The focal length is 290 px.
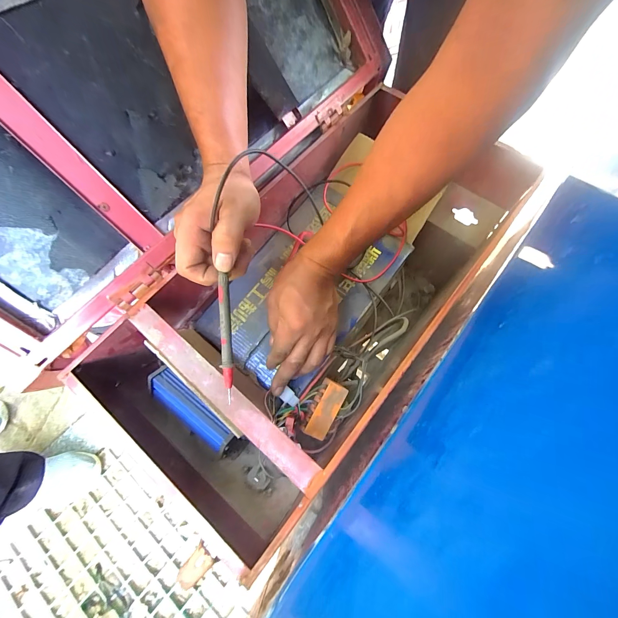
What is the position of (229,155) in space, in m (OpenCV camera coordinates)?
(-0.082, -0.158, 0.303)

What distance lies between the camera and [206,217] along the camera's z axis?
0.889 ft

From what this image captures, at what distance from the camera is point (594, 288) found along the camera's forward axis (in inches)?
15.70

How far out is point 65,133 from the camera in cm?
28.5

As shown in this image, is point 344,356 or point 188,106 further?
point 344,356

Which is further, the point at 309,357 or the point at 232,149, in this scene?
the point at 309,357

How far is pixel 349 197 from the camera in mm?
304

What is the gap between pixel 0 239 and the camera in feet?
0.91

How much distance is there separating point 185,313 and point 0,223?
7.95 inches

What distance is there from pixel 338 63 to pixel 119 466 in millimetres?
962

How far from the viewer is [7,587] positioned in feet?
2.13

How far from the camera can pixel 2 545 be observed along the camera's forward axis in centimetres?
66.4

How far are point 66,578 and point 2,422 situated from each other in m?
0.41

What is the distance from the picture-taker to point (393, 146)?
0.857 feet

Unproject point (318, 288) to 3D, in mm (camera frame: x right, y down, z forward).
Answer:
(11, -24, 336)

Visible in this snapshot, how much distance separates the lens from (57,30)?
0.27 m

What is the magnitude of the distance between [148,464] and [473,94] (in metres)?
0.92

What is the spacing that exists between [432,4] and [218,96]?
31.6 cm

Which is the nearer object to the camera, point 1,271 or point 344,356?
point 1,271

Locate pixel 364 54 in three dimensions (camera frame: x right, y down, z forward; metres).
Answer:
(0.081, -0.372, 0.429)

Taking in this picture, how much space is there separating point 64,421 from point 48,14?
85.8 centimetres
